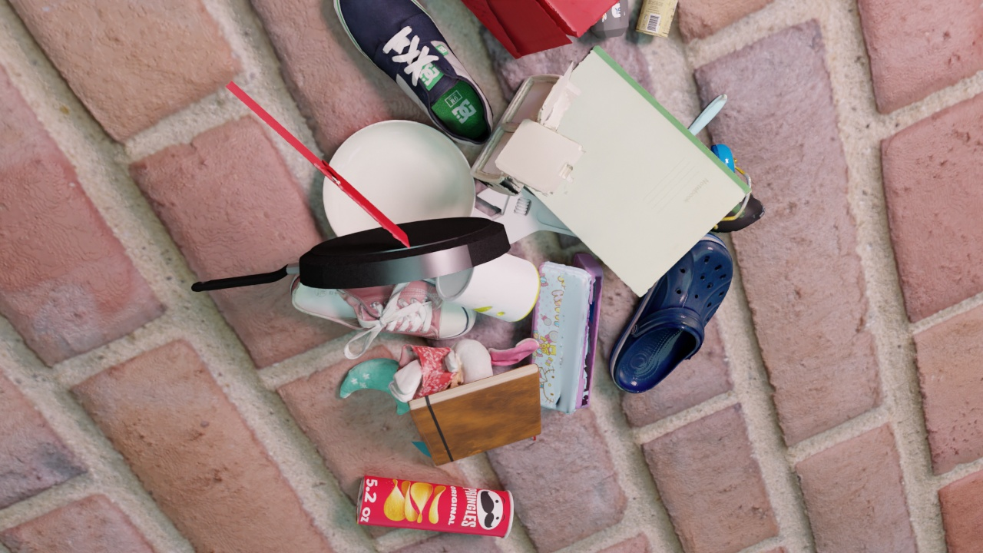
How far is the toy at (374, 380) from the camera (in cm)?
96.4
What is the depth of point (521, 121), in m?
0.73
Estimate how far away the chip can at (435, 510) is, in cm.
103.1
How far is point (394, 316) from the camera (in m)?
0.84
